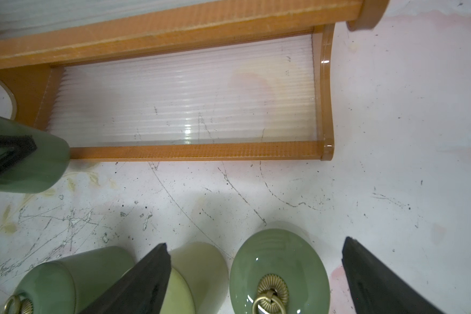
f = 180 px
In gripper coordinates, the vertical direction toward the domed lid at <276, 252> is down.
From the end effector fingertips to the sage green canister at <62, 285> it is 202 millimeters.
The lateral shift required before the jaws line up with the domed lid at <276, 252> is 17 millimeters right.
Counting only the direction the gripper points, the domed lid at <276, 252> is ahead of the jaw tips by 34 millimeters.
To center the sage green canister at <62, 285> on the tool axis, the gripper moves 177 millimeters left and 91 millimeters down.
